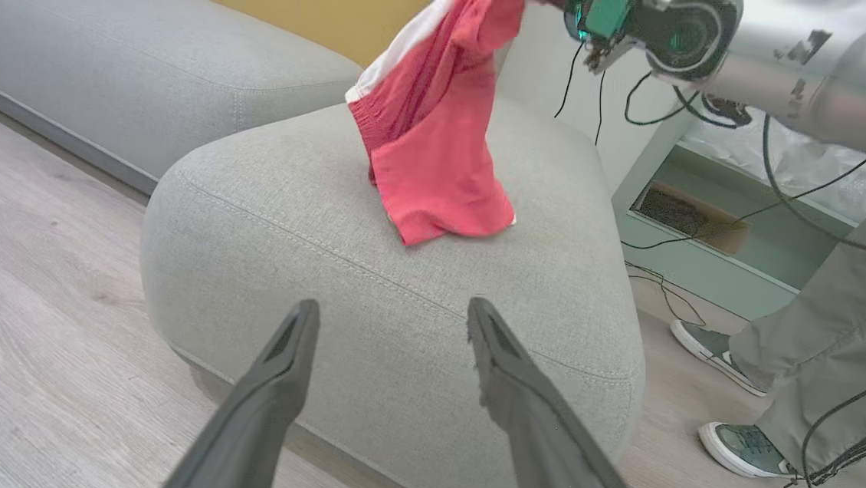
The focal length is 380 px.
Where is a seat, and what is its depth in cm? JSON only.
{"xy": [375, 252], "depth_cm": 34.3}
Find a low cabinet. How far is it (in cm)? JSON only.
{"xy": [719, 229], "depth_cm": 128.1}
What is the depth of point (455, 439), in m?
0.345
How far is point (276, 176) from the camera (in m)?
0.388
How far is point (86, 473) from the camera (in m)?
0.426
